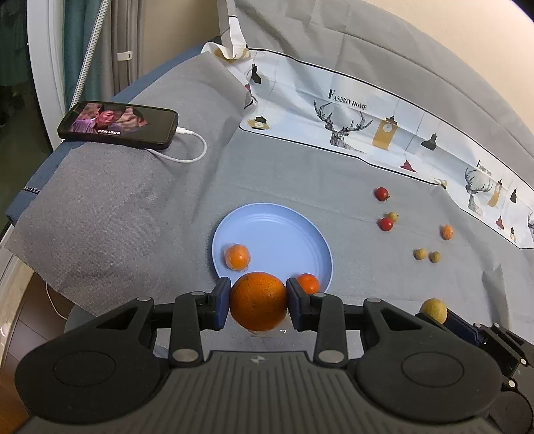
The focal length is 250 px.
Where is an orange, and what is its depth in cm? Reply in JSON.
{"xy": [258, 297], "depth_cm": 12.7}
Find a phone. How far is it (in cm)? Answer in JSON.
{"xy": [132, 125], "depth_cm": 26.2}
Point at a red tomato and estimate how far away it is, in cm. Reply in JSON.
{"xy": [382, 195], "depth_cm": 54.6}
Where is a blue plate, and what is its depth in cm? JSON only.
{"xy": [286, 246], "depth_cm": 40.9}
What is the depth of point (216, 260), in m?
0.351
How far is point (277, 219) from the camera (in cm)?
43.4
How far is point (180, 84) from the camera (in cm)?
34.9
